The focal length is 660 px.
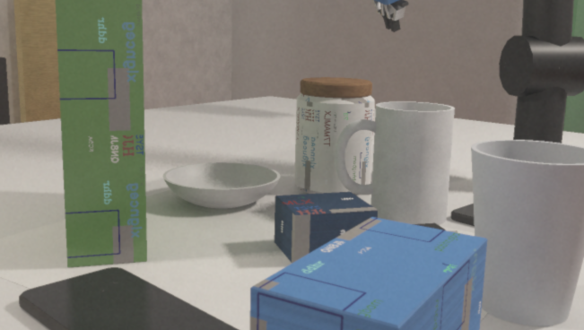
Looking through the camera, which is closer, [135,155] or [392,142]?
[135,155]

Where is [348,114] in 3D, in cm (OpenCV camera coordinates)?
(5.7, -5.1, 66.6)

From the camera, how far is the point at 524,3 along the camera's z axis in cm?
69.5

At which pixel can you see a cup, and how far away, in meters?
(534,224), 0.385 meters

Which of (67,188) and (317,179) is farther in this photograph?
(317,179)

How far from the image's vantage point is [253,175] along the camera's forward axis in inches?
27.43

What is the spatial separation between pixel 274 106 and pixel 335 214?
0.930 meters

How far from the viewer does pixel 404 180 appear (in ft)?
1.926

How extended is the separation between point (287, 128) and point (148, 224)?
0.562m

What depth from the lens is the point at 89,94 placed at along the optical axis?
1.487 ft

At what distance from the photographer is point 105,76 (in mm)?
454

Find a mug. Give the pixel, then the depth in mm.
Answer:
(405, 160), 583 mm

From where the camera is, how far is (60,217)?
0.595 metres

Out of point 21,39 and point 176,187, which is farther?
point 21,39

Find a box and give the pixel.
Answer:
(316, 220)

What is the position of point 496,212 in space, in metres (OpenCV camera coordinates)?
(0.122, 0.028, 0.397)

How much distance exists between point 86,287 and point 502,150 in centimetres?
28.9

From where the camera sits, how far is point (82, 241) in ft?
1.555

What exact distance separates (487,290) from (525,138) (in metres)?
0.332

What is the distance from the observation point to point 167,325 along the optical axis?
0.374 m
